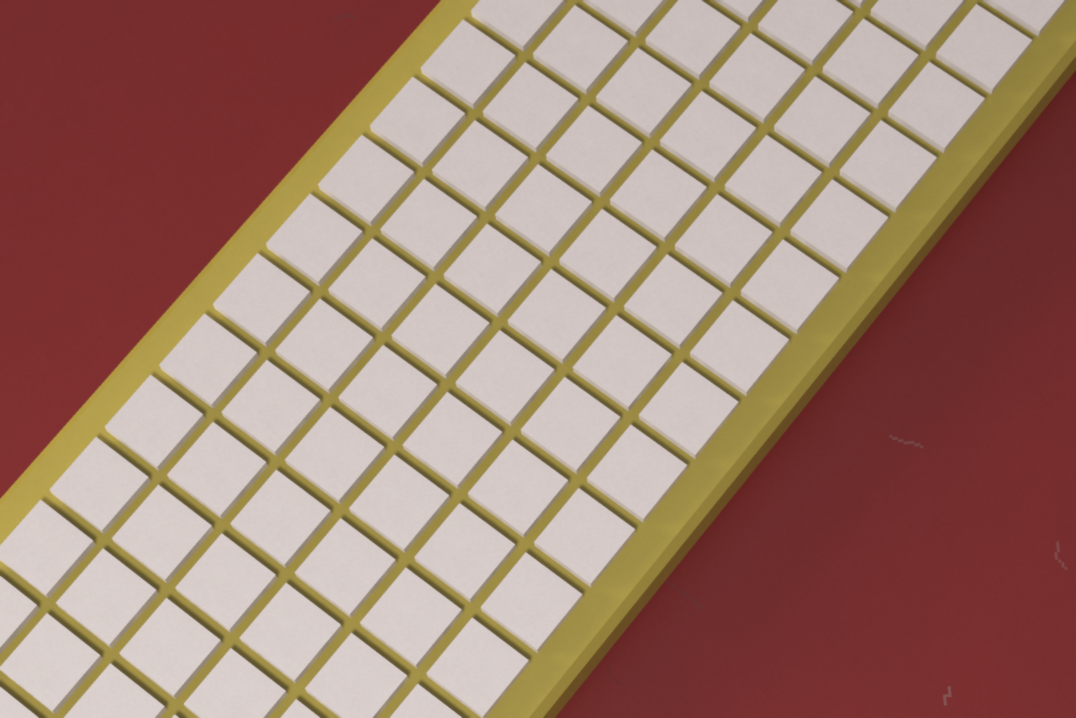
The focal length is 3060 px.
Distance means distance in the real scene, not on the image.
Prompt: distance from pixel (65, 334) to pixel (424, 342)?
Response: about 3.5 inches

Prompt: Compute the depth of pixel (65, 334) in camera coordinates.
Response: about 28.5 inches

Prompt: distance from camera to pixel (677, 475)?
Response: about 26.9 inches

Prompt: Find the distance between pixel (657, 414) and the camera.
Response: about 27.2 inches

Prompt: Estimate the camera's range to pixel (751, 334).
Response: about 27.4 inches

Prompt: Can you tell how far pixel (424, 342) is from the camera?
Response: about 27.5 inches

